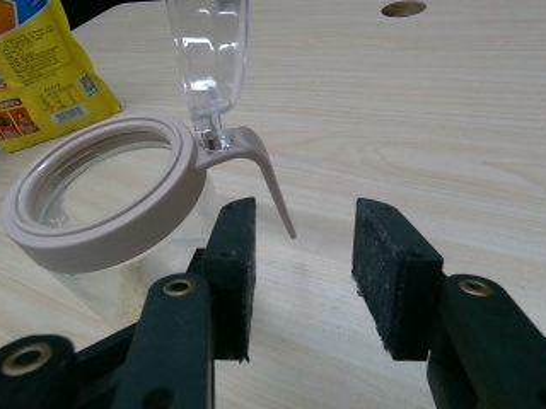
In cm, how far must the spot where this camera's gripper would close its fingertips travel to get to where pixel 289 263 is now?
10.3

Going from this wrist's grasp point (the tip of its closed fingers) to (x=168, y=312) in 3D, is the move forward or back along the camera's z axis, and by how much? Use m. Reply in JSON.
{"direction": "back", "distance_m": 0.049}

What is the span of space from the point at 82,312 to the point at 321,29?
0.382m

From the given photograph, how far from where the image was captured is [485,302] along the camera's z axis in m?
0.066

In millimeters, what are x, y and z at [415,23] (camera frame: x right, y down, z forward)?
(153, -195, 395)

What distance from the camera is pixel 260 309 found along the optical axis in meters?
0.195

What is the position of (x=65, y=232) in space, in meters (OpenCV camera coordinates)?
(-0.070, 0.010, 0.125)

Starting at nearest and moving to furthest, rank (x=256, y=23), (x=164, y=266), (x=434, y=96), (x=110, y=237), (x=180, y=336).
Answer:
(x=180, y=336), (x=110, y=237), (x=164, y=266), (x=434, y=96), (x=256, y=23)

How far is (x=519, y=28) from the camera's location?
1.138 ft

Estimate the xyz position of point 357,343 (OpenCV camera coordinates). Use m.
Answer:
(0.040, 0.065, 0.173)

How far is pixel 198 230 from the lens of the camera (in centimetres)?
14.9

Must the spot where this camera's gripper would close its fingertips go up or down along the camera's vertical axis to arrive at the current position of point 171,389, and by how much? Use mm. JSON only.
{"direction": "down", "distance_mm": 18}

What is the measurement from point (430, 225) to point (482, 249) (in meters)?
0.029

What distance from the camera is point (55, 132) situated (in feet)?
1.221

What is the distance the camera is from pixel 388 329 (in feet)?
0.264

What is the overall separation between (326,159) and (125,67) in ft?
1.098

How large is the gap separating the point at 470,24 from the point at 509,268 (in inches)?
11.55

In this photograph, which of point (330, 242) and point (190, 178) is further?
point (330, 242)

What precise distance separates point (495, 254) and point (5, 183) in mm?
386

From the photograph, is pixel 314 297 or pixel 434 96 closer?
pixel 314 297

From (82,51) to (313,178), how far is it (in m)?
0.262

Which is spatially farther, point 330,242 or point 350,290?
point 330,242

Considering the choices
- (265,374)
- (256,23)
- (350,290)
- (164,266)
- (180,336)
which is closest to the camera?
(180,336)

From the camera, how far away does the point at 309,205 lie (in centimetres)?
24.0

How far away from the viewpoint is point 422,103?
0.293 m

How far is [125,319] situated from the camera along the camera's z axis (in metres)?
0.156

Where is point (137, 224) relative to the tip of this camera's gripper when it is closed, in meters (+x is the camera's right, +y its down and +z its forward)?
(-0.055, 0.000, 0.014)
